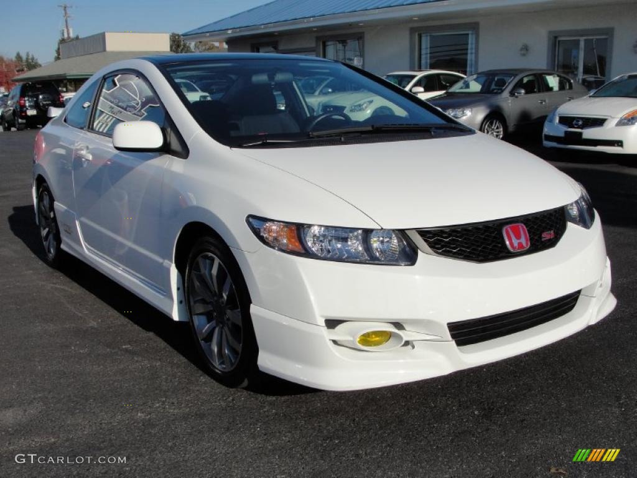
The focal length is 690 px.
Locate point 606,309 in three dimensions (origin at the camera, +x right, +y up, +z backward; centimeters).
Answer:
(142, -35, -341)

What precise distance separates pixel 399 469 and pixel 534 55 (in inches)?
634

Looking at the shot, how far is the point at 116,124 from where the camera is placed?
173 inches

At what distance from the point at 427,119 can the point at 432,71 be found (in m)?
12.8

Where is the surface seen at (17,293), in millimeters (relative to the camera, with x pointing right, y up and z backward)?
(-2192, -397, -5043)

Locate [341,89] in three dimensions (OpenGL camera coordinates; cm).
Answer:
(15, 97, -449)

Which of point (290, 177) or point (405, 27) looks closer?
point (290, 177)

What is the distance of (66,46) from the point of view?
78.9 m

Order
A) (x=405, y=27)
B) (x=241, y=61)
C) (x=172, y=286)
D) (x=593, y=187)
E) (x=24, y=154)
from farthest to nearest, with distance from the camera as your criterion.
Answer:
1. (x=405, y=27)
2. (x=24, y=154)
3. (x=593, y=187)
4. (x=241, y=61)
5. (x=172, y=286)

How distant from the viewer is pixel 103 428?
303 centimetres

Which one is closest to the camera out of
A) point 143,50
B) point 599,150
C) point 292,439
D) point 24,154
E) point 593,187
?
point 292,439

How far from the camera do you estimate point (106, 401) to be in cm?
328

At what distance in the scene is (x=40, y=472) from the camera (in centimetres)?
271

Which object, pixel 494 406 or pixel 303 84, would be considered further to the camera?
pixel 303 84

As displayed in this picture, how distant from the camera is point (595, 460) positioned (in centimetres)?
269

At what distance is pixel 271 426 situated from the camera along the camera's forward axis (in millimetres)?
3008

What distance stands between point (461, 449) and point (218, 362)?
1.26 meters

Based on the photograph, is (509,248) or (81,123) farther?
(81,123)

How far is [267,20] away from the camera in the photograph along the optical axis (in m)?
23.7

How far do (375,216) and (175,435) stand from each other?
1260 millimetres

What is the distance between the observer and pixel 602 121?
33.9ft

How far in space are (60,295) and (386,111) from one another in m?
2.66

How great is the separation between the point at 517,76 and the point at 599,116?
10.4 feet
